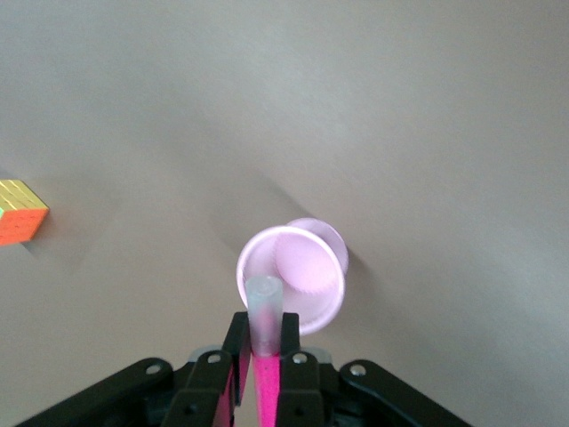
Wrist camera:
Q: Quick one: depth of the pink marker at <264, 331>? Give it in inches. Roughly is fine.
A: 6
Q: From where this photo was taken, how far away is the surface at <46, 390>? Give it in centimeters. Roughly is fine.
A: 48
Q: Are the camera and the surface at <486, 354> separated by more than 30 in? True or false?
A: False
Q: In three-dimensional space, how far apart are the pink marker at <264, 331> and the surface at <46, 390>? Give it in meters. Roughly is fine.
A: 0.51
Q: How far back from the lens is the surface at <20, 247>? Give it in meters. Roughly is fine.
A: 0.47
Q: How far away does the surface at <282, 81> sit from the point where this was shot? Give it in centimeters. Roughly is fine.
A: 35
